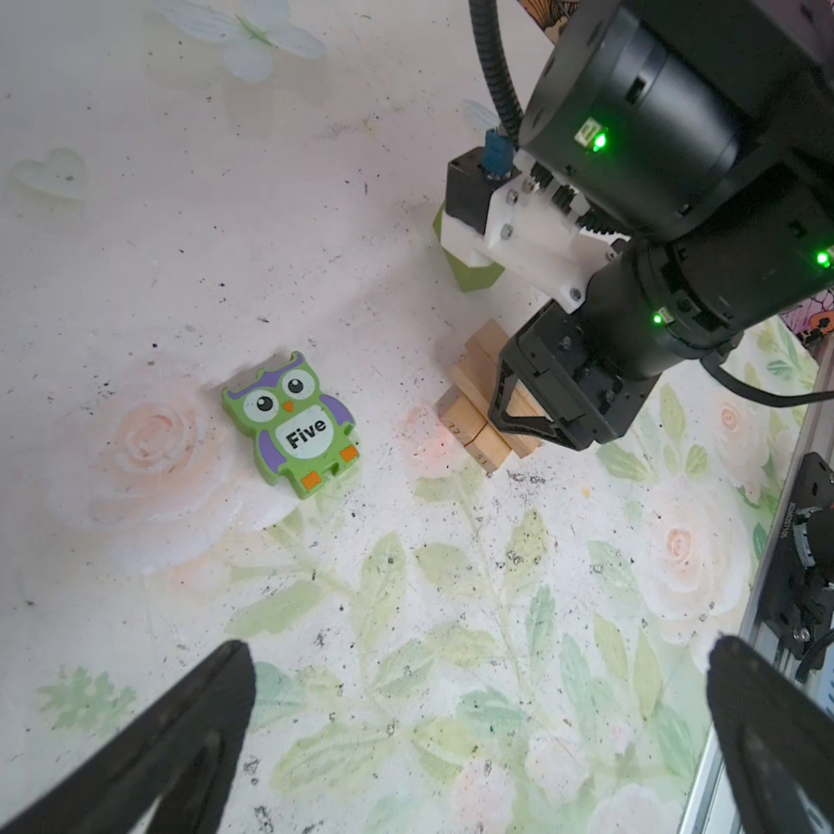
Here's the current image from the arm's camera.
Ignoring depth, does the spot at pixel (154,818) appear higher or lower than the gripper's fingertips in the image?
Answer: lower
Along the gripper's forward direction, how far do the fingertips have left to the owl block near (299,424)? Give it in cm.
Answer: 16.9
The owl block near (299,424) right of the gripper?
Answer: no
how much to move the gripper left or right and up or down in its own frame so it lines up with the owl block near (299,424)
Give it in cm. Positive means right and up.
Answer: -10.0, -4.1
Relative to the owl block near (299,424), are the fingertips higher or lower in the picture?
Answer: lower
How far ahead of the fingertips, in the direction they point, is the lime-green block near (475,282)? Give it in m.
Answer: 0.307
